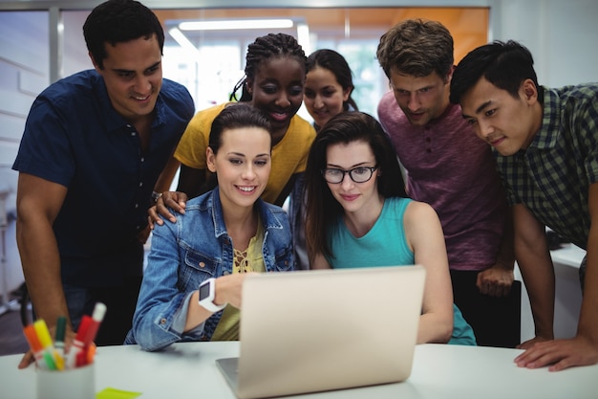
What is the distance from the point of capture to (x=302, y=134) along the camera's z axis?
2.22m

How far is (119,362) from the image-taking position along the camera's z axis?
1.24m

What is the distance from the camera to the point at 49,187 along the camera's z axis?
175 centimetres

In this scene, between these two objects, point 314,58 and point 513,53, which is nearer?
point 513,53

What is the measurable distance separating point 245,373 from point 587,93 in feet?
4.58

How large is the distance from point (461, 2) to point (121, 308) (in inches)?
129

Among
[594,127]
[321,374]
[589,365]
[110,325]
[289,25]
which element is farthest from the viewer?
[289,25]

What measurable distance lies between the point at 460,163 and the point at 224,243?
1070 mm

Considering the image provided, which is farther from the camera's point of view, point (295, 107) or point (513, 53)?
point (295, 107)

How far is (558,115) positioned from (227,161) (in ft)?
3.56

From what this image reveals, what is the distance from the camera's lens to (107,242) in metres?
2.12

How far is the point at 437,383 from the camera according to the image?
1.12 meters

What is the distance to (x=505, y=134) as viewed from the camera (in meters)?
1.75

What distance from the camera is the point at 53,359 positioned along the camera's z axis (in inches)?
32.7

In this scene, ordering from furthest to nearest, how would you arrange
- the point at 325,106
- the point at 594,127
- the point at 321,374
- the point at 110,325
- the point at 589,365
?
the point at 325,106 → the point at 110,325 → the point at 594,127 → the point at 589,365 → the point at 321,374

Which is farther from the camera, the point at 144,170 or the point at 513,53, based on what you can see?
the point at 144,170

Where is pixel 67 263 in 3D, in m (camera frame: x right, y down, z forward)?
(-0.91, 0.25, 2.08)

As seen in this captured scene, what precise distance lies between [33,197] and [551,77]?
3.40 m

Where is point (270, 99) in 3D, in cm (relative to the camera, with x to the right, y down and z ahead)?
(-11, -38, 202)

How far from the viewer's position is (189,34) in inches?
158

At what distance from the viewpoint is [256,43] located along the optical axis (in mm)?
2109

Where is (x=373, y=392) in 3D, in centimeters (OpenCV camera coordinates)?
(15, 39, 106)

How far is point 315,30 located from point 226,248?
2.81 meters
